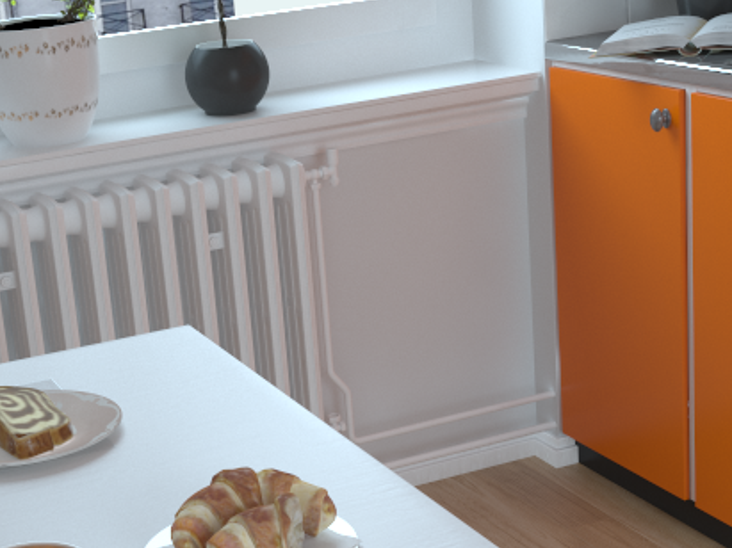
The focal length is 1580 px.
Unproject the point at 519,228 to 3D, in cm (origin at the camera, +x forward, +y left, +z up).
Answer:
(320, -30, 9)

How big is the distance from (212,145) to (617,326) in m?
0.83

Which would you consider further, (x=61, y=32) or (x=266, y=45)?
(x=266, y=45)

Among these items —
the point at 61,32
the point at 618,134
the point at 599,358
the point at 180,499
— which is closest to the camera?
the point at 180,499

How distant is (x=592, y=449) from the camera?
315 cm

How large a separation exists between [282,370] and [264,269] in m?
0.19

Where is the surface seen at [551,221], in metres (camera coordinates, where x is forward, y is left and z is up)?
(3.13, -0.36, 0.10)

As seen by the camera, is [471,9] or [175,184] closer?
[175,184]

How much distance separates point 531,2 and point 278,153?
0.58 meters

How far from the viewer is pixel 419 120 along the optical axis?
3.02 m

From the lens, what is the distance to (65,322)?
267cm

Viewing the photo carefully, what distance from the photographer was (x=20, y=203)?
272 cm

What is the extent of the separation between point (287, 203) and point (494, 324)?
0.59 metres

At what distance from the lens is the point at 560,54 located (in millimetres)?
2990

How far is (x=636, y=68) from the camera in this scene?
2.78 m

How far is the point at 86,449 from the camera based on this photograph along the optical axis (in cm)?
143

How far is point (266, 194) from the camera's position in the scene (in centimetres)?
278

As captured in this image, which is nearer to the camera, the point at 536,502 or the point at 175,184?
the point at 175,184

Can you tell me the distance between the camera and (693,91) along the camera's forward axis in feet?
8.77

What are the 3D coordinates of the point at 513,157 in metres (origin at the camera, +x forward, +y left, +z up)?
(3.16, -0.29, 0.23)

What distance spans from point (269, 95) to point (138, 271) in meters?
0.53

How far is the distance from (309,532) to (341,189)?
183 centimetres

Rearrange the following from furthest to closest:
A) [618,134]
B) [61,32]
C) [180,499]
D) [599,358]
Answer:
[599,358] > [618,134] > [61,32] > [180,499]
